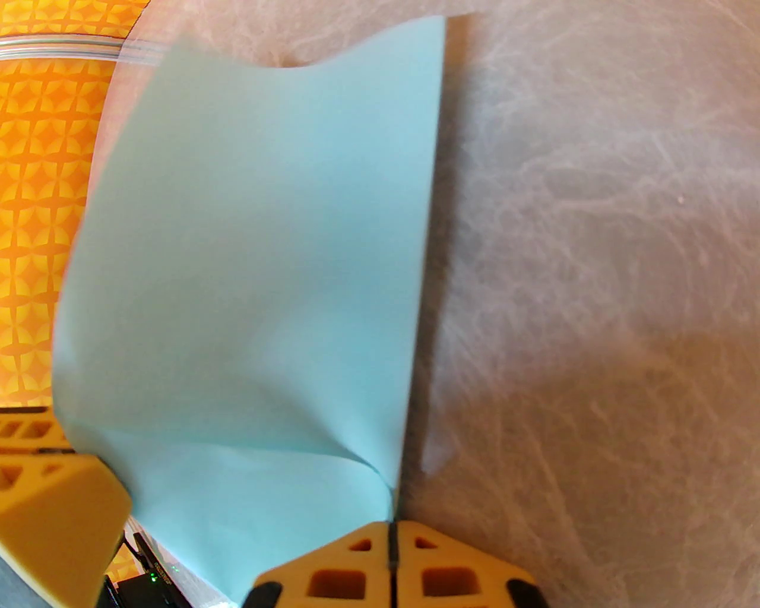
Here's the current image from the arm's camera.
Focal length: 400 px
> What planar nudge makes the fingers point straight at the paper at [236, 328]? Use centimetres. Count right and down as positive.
-4.5, -3.4
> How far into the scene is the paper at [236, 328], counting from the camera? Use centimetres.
11.0
